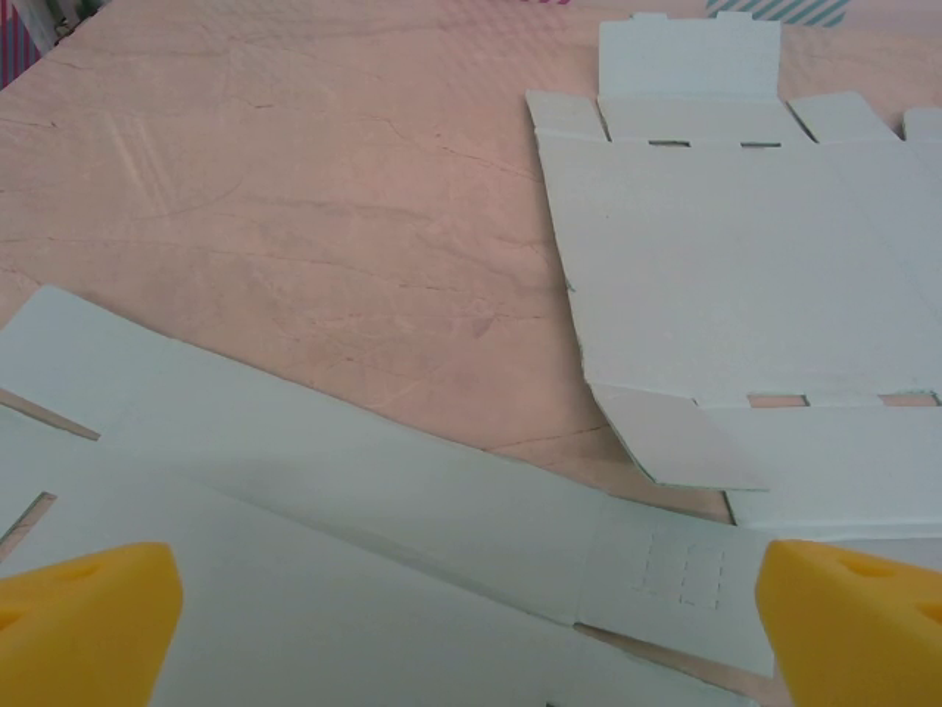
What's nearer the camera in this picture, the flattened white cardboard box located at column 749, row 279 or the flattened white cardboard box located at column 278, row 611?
Looks like the flattened white cardboard box located at column 278, row 611.
